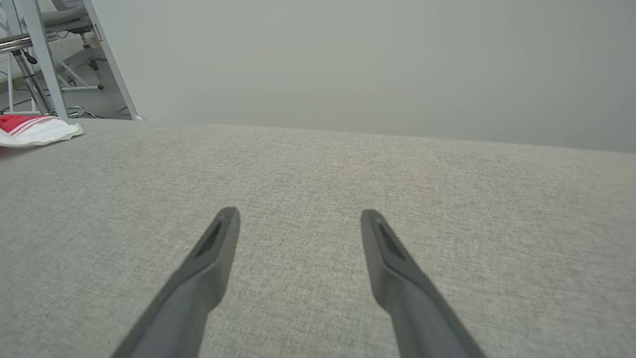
For the log: distance between the spot at pixel <15, 182> and the pale wall at <389, 40>? Give it in inches.
18.4 inches
I'm wondering how far the spot at pixel <244, 331> is from the spot at pixel <474, 297>. Give it in inches.
3.9 inches
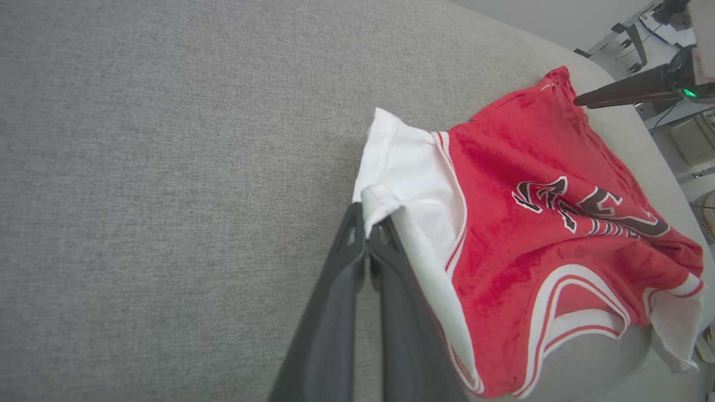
For the log: distance between the garment at <503, 195> and the spot at pixel <472, 243>? Give it in inches.
2.4 inches
I'm wondering how far the spot at pixel <60, 275> is from the spot at pixel <163, 365>. Give it in inches.
2.5 inches
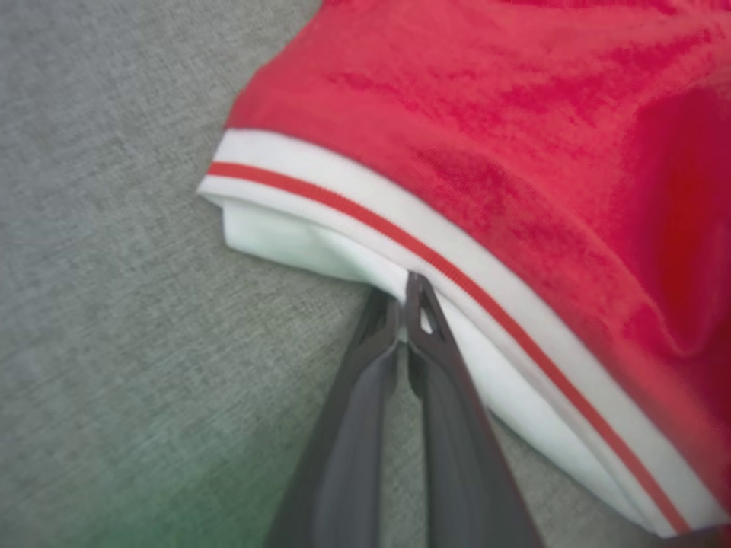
For the log: distance between the spot at pixel <503, 352> and the garment at <511, 114>? Give it in inches.
2.8 inches
I'm wondering how far the spot at pixel <717, 476> is from the spot at pixel <13, 268>. Give it in inches.
7.2 inches
